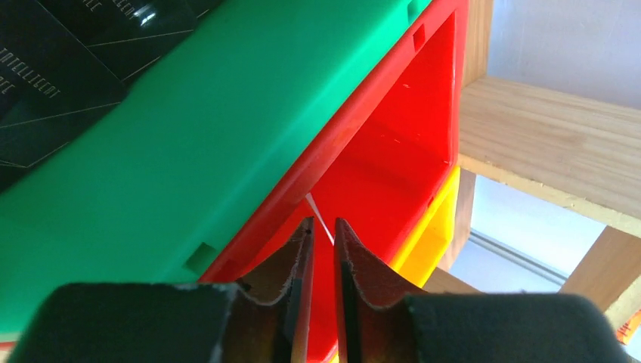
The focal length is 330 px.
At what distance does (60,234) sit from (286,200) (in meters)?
0.057

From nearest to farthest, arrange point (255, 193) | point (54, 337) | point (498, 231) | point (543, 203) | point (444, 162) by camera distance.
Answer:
point (54, 337) → point (255, 193) → point (444, 162) → point (543, 203) → point (498, 231)

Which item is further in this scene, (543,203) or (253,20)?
(543,203)

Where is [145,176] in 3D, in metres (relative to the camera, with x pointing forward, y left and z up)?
(0.082, 0.046, 0.002)

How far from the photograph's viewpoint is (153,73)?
0.341ft

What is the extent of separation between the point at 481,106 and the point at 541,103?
0.066m

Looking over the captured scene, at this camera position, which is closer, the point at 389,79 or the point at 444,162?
the point at 389,79

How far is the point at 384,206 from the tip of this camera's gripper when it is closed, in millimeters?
60

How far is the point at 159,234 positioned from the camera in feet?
0.234

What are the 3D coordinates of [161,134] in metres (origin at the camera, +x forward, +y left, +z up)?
(0.088, 0.045, 0.014)

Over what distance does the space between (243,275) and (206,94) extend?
50mm

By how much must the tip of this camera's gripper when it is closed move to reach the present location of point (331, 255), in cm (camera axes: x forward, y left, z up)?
(4.7, -0.4, -2.5)

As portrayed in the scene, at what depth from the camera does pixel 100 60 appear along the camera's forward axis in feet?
0.310

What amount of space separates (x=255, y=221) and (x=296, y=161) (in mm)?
19

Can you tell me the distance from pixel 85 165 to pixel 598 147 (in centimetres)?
36.4

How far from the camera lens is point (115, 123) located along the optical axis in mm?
97

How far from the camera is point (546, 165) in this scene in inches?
10.50

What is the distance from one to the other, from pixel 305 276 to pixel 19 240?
0.246 ft

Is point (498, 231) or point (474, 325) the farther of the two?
point (498, 231)

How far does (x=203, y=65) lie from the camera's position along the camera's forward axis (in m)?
0.098

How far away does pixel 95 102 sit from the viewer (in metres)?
0.097

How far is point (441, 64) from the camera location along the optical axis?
137 mm

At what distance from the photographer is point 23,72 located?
8.4cm

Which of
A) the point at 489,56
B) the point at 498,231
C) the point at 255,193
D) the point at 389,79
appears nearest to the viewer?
the point at 255,193

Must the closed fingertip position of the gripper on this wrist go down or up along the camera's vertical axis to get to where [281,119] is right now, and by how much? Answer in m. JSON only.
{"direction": "up", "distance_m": 0.033}

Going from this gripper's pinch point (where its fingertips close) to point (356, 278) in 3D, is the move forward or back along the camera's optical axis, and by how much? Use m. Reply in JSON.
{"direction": "back", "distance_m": 0.069}

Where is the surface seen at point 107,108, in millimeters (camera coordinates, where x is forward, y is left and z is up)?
(100, 68, 24)
